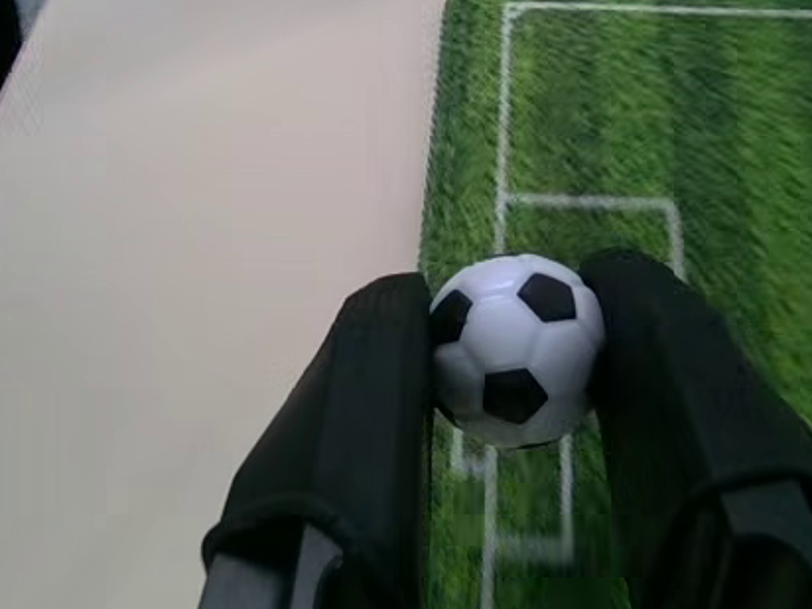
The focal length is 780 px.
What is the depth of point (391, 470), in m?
0.06
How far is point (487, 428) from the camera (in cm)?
8.6
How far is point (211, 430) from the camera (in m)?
0.12
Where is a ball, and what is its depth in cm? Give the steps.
Location: (517, 320)
Endpoints: (518, 257), (518, 446)
Size in the image = 446 - 257 = 189 px
Real size ≈ 2.1 cm
Distance from the camera = focal length * real size / size in the image = 780 * 2.1 / 189 = 8.7 cm
